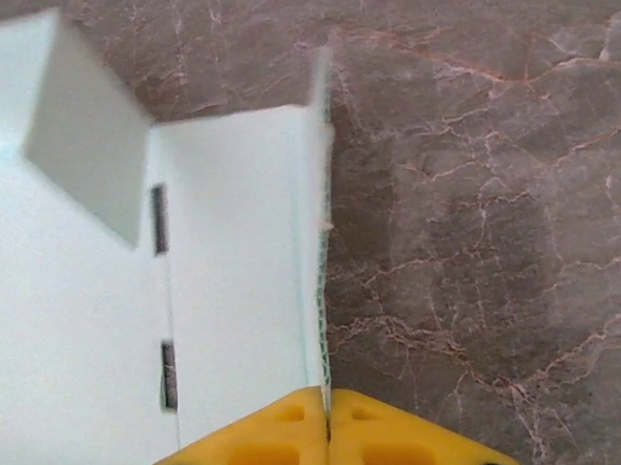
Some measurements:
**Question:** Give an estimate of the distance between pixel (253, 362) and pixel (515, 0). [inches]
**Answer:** 4.4 inches

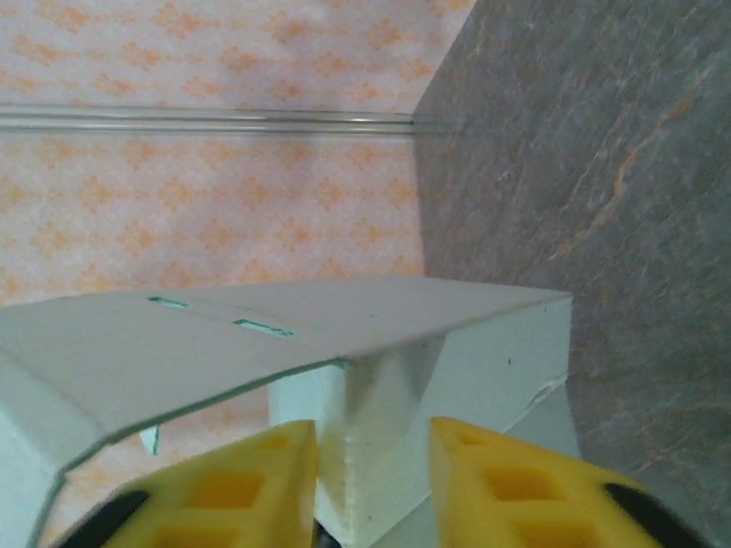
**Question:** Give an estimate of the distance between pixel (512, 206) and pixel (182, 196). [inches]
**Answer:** 20.7 inches

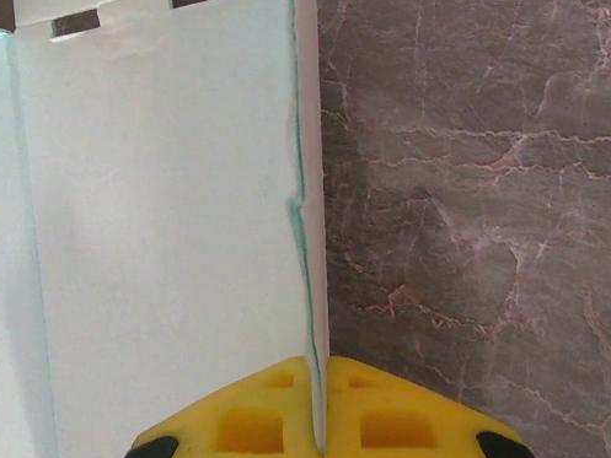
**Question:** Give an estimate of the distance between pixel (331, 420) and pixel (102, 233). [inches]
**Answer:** 3.6 inches

